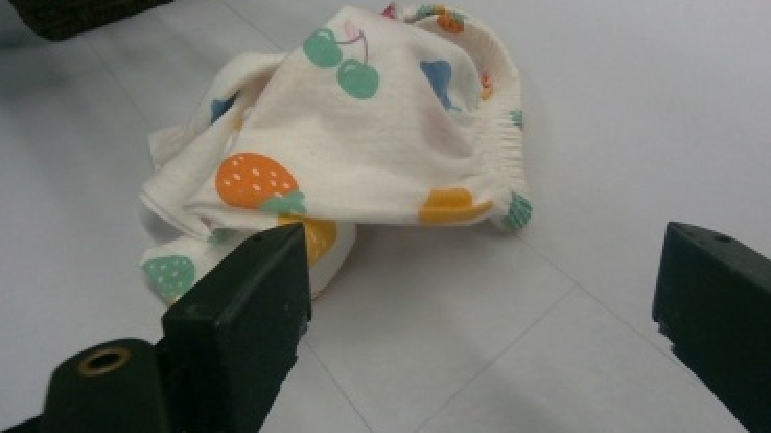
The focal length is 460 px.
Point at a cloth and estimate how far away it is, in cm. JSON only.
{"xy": [354, 132], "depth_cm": 15.6}
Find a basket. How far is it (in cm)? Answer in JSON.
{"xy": [67, 3], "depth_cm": 29.9}
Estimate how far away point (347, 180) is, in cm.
14.5
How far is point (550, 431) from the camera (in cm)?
14.7
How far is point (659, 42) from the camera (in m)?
0.282
